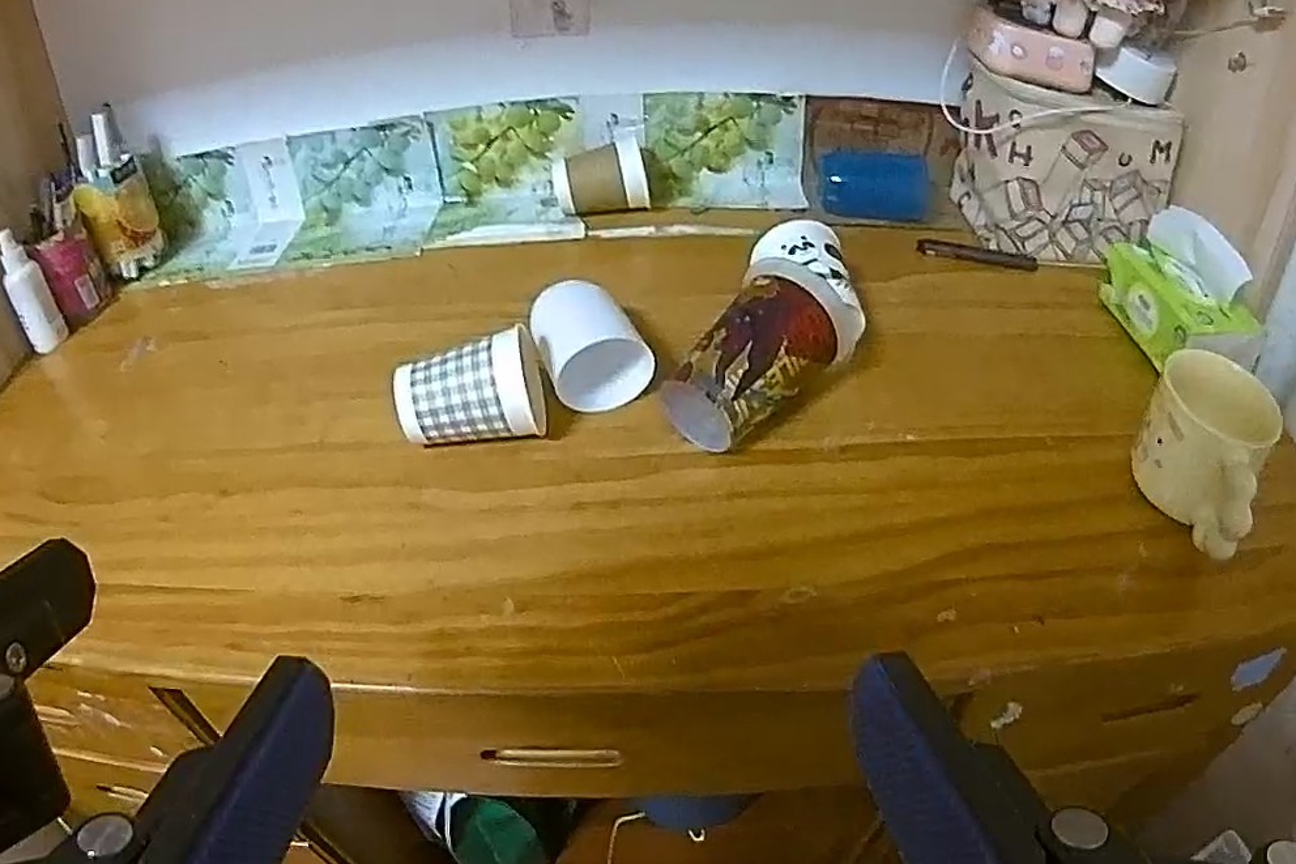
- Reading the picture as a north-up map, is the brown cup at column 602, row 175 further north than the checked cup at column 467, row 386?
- Yes.
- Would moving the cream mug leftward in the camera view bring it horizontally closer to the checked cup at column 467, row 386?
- Yes.
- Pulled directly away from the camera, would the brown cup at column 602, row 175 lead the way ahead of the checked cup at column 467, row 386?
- Yes.
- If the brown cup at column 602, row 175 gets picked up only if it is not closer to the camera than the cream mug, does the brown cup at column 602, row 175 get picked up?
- Yes.
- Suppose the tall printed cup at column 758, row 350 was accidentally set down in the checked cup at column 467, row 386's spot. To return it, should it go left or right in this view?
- Right.
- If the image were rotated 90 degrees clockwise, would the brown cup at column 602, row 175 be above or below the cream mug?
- Above.
